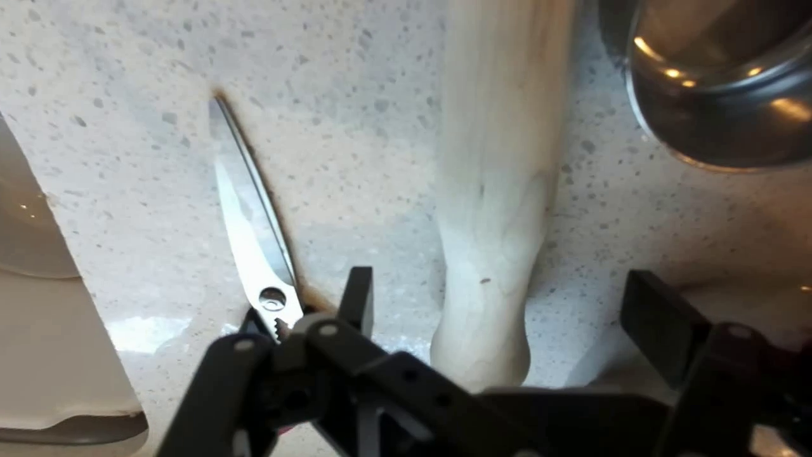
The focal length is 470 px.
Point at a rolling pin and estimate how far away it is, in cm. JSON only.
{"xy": [507, 139], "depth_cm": 12.2}
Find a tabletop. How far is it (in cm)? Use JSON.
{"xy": [355, 152], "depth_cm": 16.7}
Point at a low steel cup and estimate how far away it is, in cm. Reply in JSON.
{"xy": [717, 127], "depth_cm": 13.3}
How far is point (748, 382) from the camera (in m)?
0.090
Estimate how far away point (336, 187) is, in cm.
17.7
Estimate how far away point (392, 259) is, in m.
0.200
